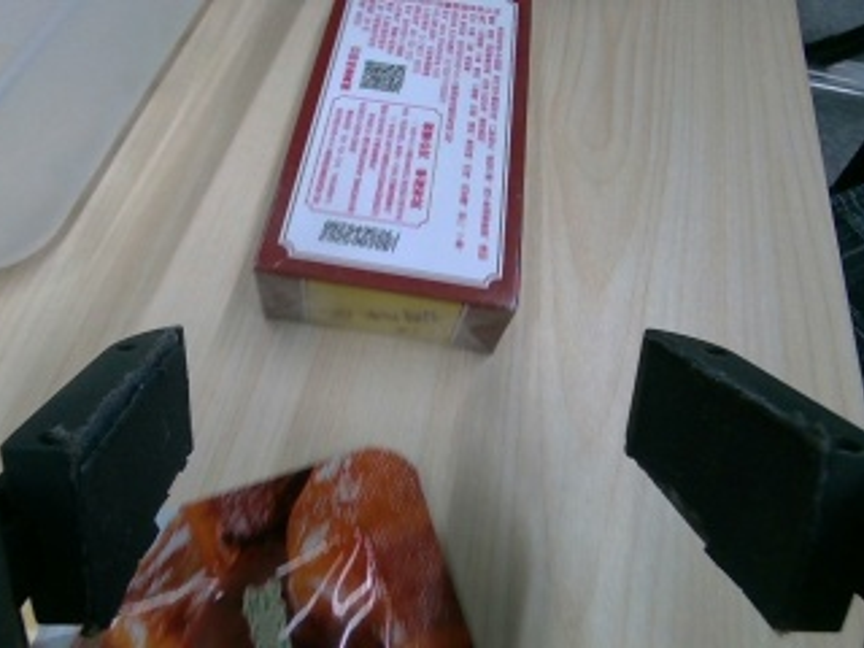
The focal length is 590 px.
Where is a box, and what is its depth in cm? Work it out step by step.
Pixel: (400, 155)
Edges: (284, 163), (521, 176)
Apparent span = sqrt((521 - 284)**2 + (176 - 163)**2) = 237 px
True span ~ 5.7 cm
Distance from the camera = focal length * true span / apparent span = 590 * 5.7 / 237 = 14.2 cm
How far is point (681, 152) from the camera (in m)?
0.182
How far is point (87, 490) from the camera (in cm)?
6.5
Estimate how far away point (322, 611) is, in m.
0.111
